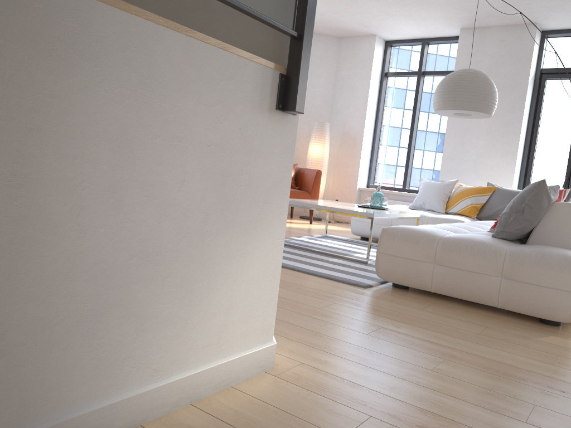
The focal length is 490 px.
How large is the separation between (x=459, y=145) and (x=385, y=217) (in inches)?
128

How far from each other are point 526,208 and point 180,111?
263cm

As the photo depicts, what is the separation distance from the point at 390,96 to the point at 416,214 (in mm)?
3705

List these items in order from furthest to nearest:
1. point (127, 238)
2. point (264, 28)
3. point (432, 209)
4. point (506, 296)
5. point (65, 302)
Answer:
point (432, 209)
point (506, 296)
point (264, 28)
point (127, 238)
point (65, 302)

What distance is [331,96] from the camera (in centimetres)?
820

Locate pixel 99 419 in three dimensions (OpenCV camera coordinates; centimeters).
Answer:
(-45, 50, 121)

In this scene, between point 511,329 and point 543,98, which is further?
point 543,98

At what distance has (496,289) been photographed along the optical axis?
2.98 m

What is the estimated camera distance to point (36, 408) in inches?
42.7

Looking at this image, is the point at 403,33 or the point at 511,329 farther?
the point at 403,33

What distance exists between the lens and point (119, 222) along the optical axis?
119 centimetres

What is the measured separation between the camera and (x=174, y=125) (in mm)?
1285

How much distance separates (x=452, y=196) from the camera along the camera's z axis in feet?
19.5

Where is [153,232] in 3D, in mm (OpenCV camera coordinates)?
(-341, 48, 1280)

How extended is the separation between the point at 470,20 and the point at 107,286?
6774 mm

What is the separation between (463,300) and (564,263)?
2.30ft

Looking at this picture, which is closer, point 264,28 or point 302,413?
point 302,413

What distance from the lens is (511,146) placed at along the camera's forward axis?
662 cm

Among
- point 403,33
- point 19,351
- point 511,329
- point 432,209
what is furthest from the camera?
point 403,33

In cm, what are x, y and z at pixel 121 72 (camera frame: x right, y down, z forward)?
(-38, -33, 114)

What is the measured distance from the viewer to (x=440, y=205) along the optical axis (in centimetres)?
593

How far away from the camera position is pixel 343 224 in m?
7.72

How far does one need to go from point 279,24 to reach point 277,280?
33.6 inches
